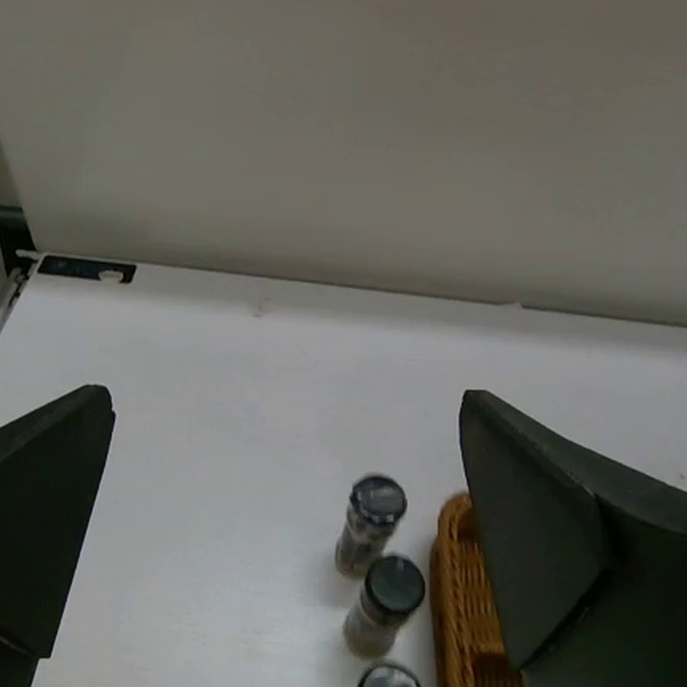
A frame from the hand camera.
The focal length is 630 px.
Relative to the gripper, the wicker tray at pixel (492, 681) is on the right.
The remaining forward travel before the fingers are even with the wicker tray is 1.1 centimeters.
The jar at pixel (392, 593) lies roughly 30.4 centimeters from the fingertips.
